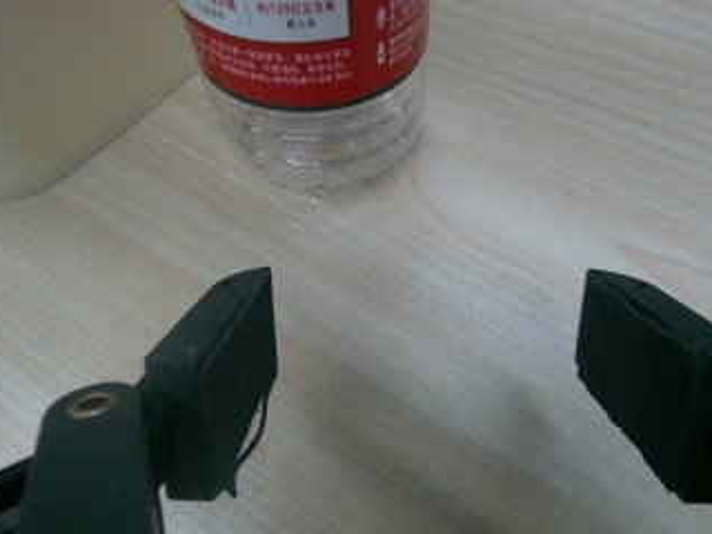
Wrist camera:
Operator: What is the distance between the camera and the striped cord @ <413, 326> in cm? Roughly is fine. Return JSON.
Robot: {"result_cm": null}
